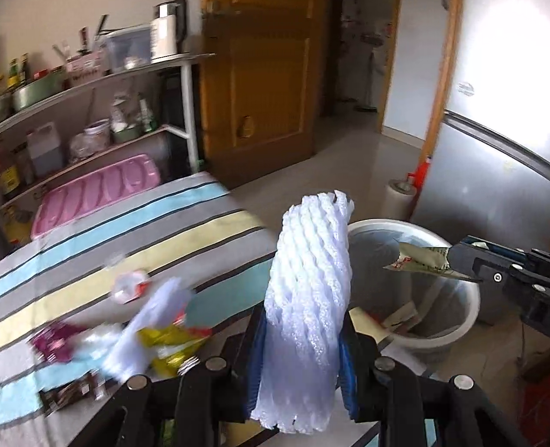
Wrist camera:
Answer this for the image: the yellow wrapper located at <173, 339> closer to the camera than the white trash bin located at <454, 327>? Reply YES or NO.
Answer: YES
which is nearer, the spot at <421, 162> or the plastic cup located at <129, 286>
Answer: the plastic cup located at <129, 286>
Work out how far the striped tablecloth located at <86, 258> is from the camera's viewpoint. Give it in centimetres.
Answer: 29.4 centimetres
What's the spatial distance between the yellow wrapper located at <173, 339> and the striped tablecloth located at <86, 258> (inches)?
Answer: 8.3 inches
